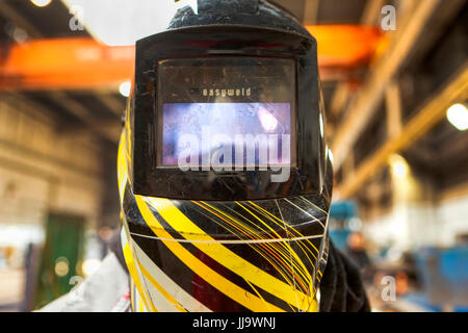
### I want to know how far the dark welding lens is from the camera. (Unit: cm) Round it. Leave out the unit.
51

### From the dark welding lens near column 227, row 112, how far is the spot at column 227, row 34, in cm? Round it. Leave out the unit.
6

### How far away does the spot at column 227, row 34 sit from the point where this was shot, in cm? Round it. Leave out the unit.
51

### Distance of the spot at column 167, row 174 relative to the spot at column 223, row 87, in cm? Round it. Leave out the unit.
8

### How much distance separates the camera from the spot at column 167, row 174, in cm? Round it. Leave out the unit.
50

### What's the distance from my viewpoint to the spot at column 223, row 87, in cm? Round it. Leave out the unit.
51

### how far away is the spot at column 270, row 228 from the camera in this shot
(Unit: cm) Round it. Leave out the unit.
49

